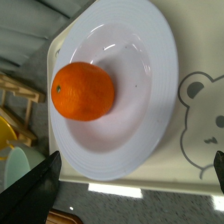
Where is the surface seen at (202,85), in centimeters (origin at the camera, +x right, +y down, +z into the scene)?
(8.2, -2.4, 16.5)

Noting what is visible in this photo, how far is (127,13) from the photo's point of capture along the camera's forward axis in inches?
8.18

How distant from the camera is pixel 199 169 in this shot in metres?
0.163

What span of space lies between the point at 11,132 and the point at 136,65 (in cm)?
35.0

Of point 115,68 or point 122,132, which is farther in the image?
point 115,68

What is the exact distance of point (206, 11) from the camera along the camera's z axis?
0.165 meters

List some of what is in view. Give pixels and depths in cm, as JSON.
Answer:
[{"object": "orange", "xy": [83, 91], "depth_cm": 19.4}, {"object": "plate", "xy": [155, 70], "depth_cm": 17.6}]

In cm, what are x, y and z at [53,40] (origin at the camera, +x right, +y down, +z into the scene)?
(-12.1, -14.6, 38.7)

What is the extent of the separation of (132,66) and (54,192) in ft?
0.568

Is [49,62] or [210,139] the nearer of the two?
[210,139]

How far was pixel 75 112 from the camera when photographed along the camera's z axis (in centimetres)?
20.5

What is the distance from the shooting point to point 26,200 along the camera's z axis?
70 millimetres

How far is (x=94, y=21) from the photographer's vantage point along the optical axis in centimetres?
25.1

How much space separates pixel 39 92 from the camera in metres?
0.427

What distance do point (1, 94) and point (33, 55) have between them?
0.848ft

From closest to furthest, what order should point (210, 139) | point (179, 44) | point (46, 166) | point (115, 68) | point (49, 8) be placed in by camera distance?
point (46, 166), point (210, 139), point (179, 44), point (115, 68), point (49, 8)

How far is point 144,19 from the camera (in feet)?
0.619

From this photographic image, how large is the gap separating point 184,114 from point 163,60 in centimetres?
5.5
